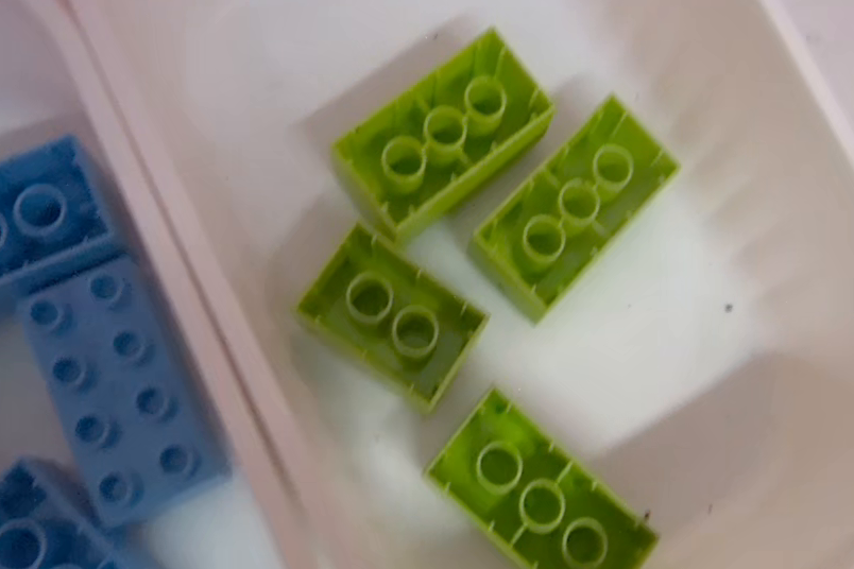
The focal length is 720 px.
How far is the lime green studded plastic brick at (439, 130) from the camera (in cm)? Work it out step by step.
Physical size ≈ 3.6 cm
Opposite edges: (409, 89), (480, 186)
Apparent size = √((480 − 409)² + (186 − 89)²) = 120 px
Distance = focal length × physical size / apparent size = 720 × 3.6 / 120 = 21.6 cm
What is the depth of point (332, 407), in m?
0.216
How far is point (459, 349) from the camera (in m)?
0.209
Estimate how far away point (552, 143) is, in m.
0.245
